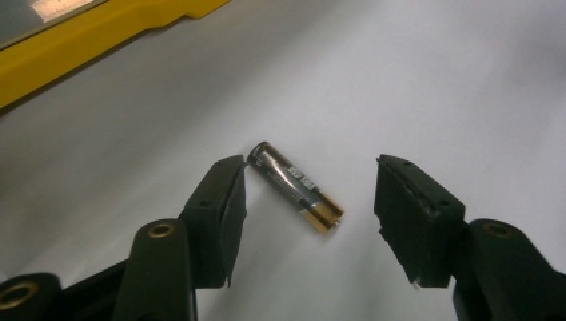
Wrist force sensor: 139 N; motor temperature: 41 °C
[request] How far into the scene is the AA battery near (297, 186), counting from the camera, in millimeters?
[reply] Approx. 130 mm.
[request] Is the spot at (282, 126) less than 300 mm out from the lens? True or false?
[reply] True.
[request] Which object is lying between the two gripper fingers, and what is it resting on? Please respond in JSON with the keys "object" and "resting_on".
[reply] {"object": "battery", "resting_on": "pale flat surface"}
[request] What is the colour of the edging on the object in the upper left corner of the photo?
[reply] The edging is yellow.
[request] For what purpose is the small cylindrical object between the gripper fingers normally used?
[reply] Powering small electronic devices.
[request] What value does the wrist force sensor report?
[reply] The wrist force sensor reports 139 N.
